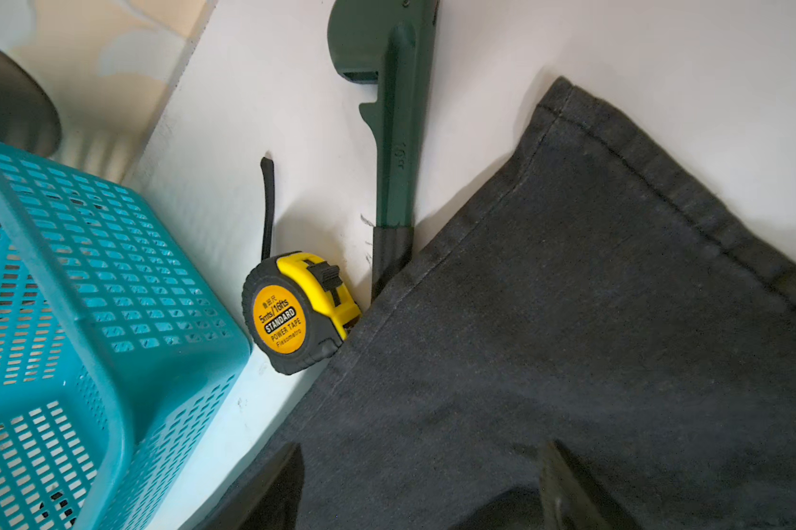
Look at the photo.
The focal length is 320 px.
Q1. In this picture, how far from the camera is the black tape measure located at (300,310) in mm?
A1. 185

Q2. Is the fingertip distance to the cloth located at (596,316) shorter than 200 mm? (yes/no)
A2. yes

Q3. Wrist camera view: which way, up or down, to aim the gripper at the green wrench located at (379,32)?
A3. up

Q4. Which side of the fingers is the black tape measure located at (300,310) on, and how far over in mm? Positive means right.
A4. -65

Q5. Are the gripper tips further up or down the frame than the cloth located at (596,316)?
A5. down

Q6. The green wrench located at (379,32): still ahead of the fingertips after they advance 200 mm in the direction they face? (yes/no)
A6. no

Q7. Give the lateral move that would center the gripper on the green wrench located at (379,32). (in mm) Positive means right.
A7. -17

